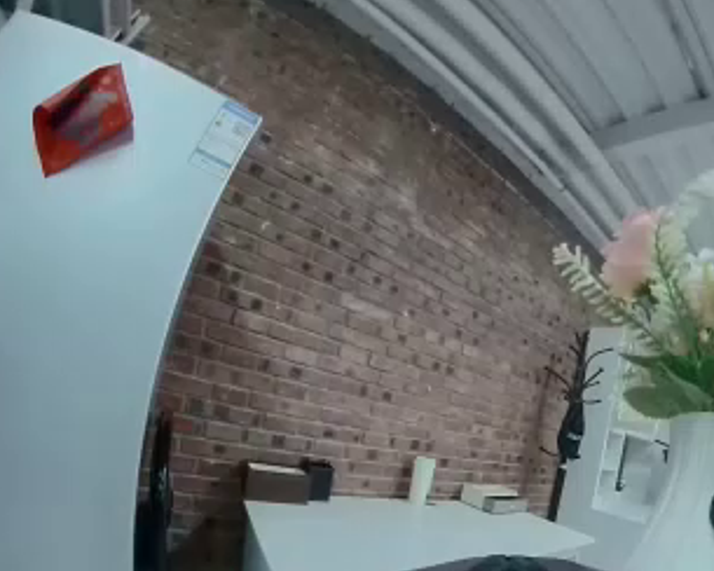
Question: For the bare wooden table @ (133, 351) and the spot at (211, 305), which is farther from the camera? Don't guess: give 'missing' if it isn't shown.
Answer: missing

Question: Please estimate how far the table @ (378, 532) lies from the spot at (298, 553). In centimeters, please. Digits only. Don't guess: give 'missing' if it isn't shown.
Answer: 29.0

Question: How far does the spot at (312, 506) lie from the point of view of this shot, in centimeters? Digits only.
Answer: 100.6

